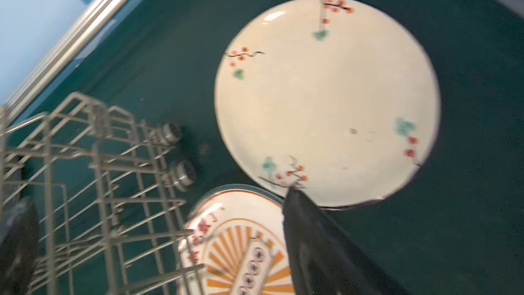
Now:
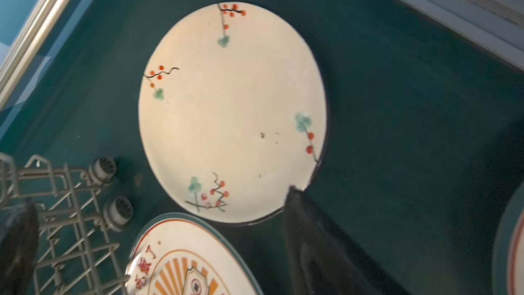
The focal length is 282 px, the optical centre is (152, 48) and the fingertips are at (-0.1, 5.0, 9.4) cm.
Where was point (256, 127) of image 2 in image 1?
[347, 123]
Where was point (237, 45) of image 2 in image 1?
[336, 41]
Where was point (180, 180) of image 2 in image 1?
[255, 157]
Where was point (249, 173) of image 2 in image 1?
[333, 163]
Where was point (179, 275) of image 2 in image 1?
[241, 241]
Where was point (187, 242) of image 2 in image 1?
[255, 213]
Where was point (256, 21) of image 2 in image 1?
[365, 21]
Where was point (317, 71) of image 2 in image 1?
[430, 80]
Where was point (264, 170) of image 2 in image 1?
[351, 163]
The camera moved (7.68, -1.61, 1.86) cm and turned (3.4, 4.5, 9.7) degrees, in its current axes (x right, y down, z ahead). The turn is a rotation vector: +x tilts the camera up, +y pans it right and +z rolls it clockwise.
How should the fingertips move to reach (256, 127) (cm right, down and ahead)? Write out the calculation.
Match in image 1: (347, 123)
Lens distortion: small
Corrected for the turn = (347, 123) rotated by (-3.4, -4.5, -9.7) degrees = (329, 106)
Shift in x = 329 - 256 = 73 px
Pixels from centre = 329 - 152 = 177 px
Depth = (focal length * move right - pixels from centre * move ahead) / shift = (282 * 7.68 - 177 * 1.86) / 73 = (2165.76 - 329.22) / 73 = 1836.54 / 73 = 25.2 cm
Right of the camera ≈ 9.3 cm
Down from the camera ≈ 6.6 cm
Offset = (right, down, depth) - fingertips = (9.3, 6.6, 25.2) - (-0.1, 5.0, 9.4) = (9.4, 1.6, 15.8) cm
Would closing now pinch that exact spot? no
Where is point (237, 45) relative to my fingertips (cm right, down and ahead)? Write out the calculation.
Match in image 1: (336, 41)
Lens distortion: small
Corrected for the turn = (336, 41) rotated by (-3.4, -4.5, -9.7) degrees = (303, 30)
Shift in x = 303 - 237 = 66 px
Pixels from centre = 303 - 152 = 151 px
Depth = (focal length * move right - pixels from centre * move ahead) / shift = (282 * 7.68 - 151 * 1.86) / 66 = (2165.76 - 280.86) / 66 = 1884.9 / 66 = 28.6 cm
Right of the camera = (x - centre x) * depth / focal length = (237 - 152) * 28.6 / 282 = 8.6 cm
Down from the camera = (y - centre y) * depth / focal length = (45 - 48) * 28.6 / 282 = -0.3 cm
Offset = (right, down, depth) - fingertips = (8.6, -0.3, 28.6) - (-0.1, 5.0, 9.4) = (8.7, -5.3, 19.2) cm
Would closing now pinch that exact spot? no
